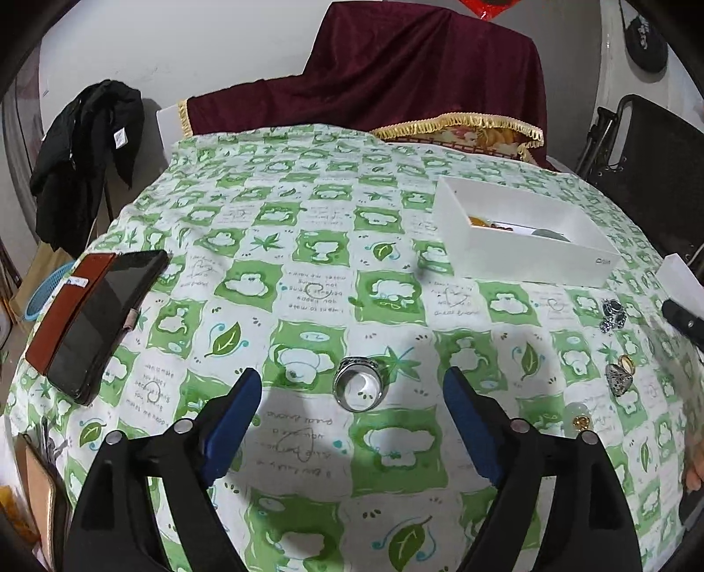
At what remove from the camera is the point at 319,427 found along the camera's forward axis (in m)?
0.117

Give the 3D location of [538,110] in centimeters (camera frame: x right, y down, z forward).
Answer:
(35.4, -36.0, 32.9)

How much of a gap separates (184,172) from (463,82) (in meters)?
0.520

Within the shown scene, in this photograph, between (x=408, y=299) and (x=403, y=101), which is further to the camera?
(x=403, y=101)

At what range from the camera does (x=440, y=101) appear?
1.250ft

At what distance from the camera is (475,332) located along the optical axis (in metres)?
0.159

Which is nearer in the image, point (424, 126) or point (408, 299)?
point (408, 299)

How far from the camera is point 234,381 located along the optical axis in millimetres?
129

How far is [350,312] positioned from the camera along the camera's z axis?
0.546 feet

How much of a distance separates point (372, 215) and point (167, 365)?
0.208 meters

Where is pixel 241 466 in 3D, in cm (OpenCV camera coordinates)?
(-5.1, 7.7, 10.0)

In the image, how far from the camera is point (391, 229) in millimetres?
231

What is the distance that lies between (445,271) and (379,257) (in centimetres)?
5.2

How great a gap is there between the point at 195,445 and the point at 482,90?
584 millimetres

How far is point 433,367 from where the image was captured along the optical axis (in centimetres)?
14.3

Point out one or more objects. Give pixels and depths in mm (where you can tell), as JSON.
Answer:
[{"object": "silver ring", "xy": [359, 388]}, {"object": "ornate ring", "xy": [619, 376]}, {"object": "white box", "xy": [523, 260], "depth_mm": 179}, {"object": "tabletop", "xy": [308, 247], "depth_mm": 208}]

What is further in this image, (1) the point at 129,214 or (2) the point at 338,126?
(2) the point at 338,126

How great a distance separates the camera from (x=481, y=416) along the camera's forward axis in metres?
0.075
